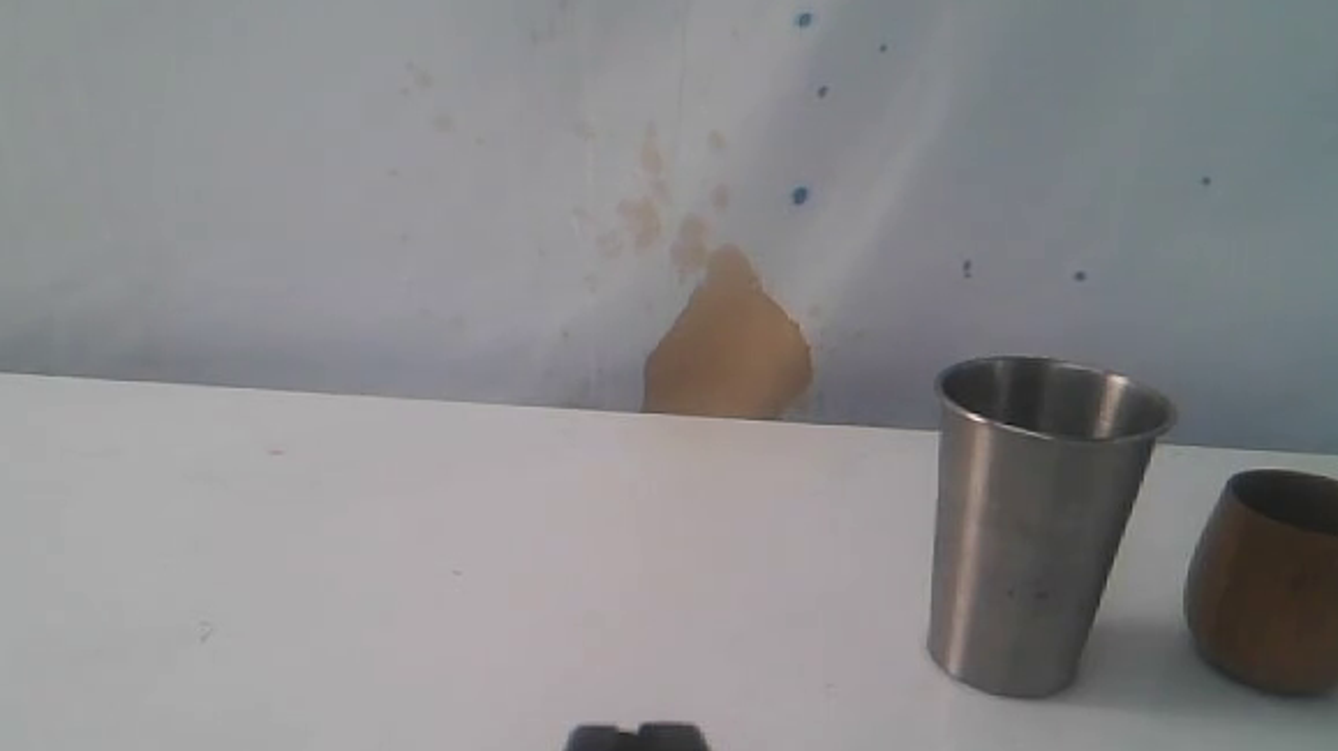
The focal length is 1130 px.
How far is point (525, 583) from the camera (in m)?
0.555
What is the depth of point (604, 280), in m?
0.782
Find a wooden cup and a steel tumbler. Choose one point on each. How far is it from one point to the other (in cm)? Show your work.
Wooden cup: pixel (1281, 583), depth ≈ 45.5 cm
Steel tumbler: pixel (1038, 523), depth ≈ 43.6 cm
Difference across the image ≈ 10.5 cm
Depth difference = 45.5 - 43.6 = 1.9 cm
Straight-line distance = sqrt(difference across the image^2 + depth difference^2) = sqrt(10.5^2 + 1.9^2) = 10.7 cm
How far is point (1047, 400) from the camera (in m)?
0.496
